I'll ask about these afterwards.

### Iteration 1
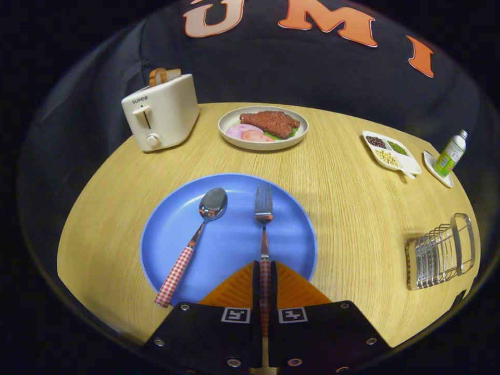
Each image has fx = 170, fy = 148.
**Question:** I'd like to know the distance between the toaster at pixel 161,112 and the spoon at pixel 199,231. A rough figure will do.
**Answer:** 25 cm


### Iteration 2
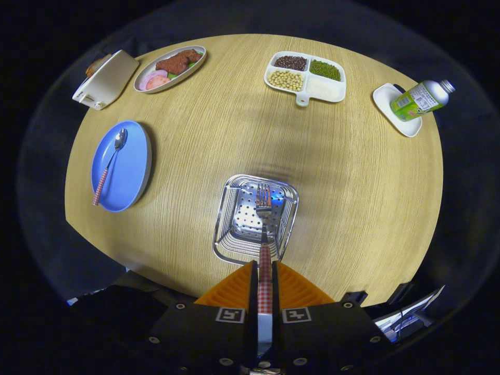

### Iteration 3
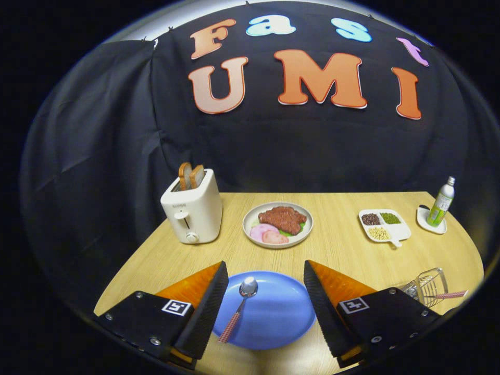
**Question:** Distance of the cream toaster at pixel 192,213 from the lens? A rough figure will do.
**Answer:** 38 cm

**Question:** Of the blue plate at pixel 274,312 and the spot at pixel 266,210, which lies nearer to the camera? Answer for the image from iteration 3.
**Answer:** the blue plate at pixel 274,312

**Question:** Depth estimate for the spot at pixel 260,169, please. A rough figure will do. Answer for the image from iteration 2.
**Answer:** 26 cm

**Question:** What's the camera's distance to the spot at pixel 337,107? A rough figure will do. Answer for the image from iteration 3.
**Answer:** 52 cm

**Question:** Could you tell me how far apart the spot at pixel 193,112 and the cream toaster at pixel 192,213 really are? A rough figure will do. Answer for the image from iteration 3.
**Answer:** 60 cm

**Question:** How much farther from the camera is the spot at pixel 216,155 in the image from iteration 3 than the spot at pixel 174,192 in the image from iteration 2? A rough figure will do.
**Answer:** 52 cm

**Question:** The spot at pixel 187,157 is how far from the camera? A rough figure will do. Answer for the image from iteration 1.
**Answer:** 32 cm

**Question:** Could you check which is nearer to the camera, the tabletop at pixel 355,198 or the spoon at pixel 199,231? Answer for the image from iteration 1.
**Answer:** the spoon

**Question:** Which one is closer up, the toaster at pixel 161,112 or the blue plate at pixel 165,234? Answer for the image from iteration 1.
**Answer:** the blue plate

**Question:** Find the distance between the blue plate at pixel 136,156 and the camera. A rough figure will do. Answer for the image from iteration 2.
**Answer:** 28 cm

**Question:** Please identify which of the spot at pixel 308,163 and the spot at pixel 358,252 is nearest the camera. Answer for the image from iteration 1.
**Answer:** the spot at pixel 358,252

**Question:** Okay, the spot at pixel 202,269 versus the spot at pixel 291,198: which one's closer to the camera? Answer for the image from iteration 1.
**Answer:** the spot at pixel 202,269

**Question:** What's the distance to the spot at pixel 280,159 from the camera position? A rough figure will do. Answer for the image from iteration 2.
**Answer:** 25 cm

